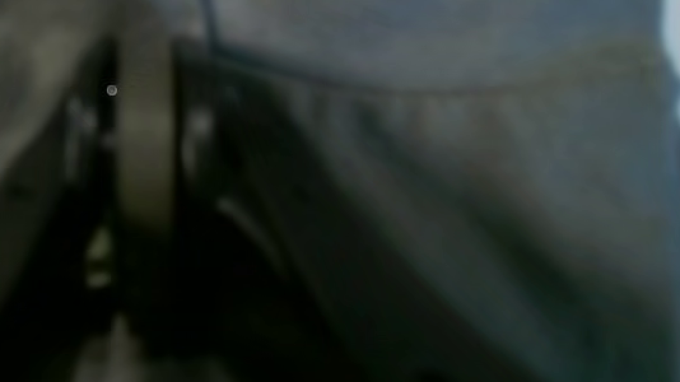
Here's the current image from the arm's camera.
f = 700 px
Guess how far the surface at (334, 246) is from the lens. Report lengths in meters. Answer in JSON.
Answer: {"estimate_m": 0.076}
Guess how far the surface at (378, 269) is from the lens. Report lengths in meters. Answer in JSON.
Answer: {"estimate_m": 0.075}
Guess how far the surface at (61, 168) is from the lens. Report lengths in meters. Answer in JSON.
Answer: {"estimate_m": 0.082}
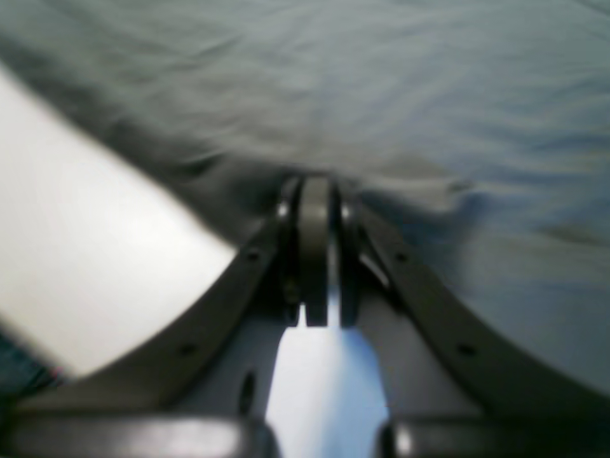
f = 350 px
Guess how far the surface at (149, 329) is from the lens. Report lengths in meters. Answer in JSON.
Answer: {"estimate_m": 0.148}
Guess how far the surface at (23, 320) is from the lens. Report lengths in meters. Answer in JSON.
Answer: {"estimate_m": 0.145}
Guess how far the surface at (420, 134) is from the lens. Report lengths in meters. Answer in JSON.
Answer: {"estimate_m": 0.206}
